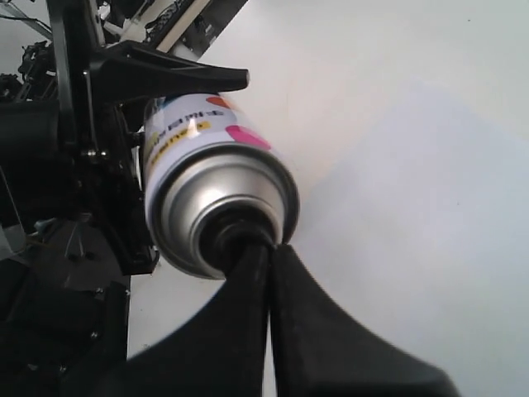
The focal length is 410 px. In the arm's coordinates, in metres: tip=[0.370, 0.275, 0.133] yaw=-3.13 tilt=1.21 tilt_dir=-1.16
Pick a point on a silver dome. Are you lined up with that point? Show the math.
Silver dome: pixel (231, 227)
Going straight down, the gripper lands at: (479, 390)
Offset right in the image: about -0.005 m
Offset up in the image: about 0.020 m
Image right, in the arm's axes = (cos(yaw), sin(yaw)) = (cos(-3.13), sin(-3.13)) = (-1.000, -0.012)
Image up, in the arm's axes = (-sin(yaw), cos(yaw)) = (0.012, -1.000)
Move = offset right * image right + offset up * image up = -0.005 * (-1.000, -0.012) + 0.020 * (0.012, -1.000) = (0.005, -0.020) m
Goal = tip + move = (0.370, 0.275) + (0.005, -0.020) = (0.375, 0.255) m
Length of the move = sqrt(0.005^2 + (-0.020)^2) = 0.021 m
Lined up (within 0.02 m)? 0.021 >= 0.02, so no
